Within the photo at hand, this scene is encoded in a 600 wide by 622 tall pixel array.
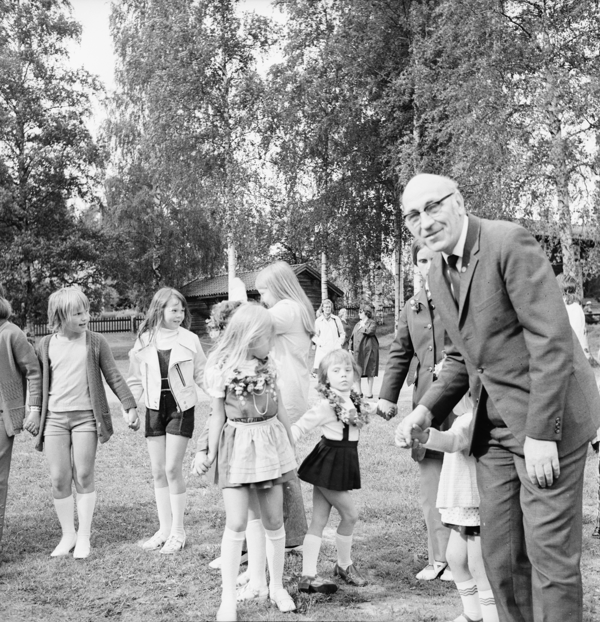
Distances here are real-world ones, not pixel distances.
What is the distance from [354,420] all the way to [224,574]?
1149 mm

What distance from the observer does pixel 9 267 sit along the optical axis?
85.3 ft

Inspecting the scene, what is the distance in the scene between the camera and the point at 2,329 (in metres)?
4.82

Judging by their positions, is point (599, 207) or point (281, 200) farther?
point (281, 200)

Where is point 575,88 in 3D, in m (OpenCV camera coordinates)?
(7.69, -6.20, 18.34)

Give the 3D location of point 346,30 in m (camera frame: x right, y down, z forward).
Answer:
(1.62, -9.86, 23.11)

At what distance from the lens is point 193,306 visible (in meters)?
43.1

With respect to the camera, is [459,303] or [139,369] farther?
[139,369]

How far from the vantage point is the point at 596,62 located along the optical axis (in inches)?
731

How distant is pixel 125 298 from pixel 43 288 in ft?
70.4

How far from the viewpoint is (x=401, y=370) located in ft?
13.8

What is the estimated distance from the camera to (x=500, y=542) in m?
2.75

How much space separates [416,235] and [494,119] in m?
17.6

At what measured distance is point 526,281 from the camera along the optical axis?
2494 mm

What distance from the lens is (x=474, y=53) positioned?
19.8 metres

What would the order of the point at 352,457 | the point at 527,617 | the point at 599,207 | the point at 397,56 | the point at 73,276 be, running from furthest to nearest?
1. the point at 73,276
2. the point at 397,56
3. the point at 599,207
4. the point at 352,457
5. the point at 527,617

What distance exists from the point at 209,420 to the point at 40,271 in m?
25.1

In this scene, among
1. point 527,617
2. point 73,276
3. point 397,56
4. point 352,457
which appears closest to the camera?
point 527,617

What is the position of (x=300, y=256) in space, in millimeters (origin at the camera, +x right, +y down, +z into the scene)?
(25, -2653, 31859)

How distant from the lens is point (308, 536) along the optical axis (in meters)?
3.90

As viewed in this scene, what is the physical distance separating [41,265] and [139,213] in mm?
10168

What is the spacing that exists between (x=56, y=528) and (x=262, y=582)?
2.38 meters

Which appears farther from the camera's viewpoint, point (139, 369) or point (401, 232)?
point (401, 232)
